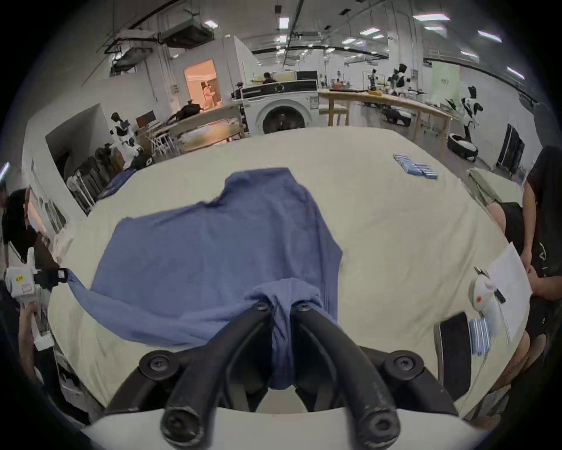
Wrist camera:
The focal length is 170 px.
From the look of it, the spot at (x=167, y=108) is 380.5 centimetres from the camera.
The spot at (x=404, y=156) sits 48.5 centimetres from the camera.
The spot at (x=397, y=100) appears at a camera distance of 94.3 centimetres.
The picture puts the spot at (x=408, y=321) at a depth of 16.8 centimetres.
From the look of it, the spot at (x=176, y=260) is 29.1 centimetres from the camera.
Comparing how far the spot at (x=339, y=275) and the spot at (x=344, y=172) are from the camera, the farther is the spot at (x=344, y=172).
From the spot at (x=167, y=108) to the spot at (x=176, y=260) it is 639.8 centimetres.
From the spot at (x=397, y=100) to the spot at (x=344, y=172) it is 136.7 centimetres.
